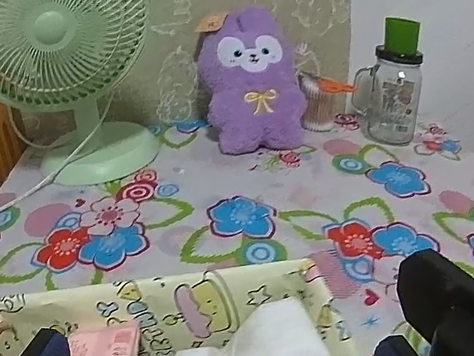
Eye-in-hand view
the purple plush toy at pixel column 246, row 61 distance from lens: 0.537 m
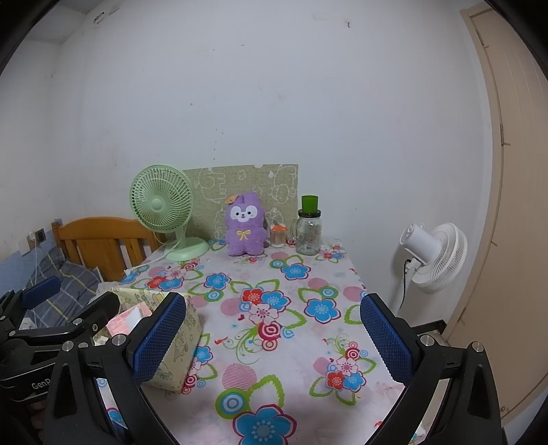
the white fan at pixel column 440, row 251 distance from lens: 0.586 m
